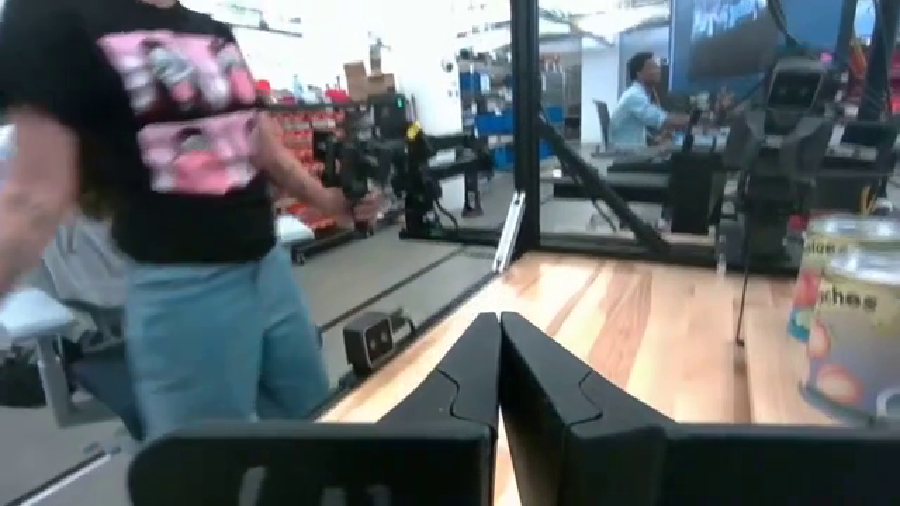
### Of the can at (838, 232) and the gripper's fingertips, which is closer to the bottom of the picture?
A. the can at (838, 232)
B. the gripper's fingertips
B

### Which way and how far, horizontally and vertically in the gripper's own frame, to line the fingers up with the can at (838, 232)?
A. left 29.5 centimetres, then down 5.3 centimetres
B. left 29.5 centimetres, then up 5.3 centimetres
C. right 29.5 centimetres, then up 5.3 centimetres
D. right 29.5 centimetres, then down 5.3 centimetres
D

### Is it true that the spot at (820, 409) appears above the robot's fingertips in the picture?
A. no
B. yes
A

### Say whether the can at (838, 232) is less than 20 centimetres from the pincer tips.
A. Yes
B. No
B

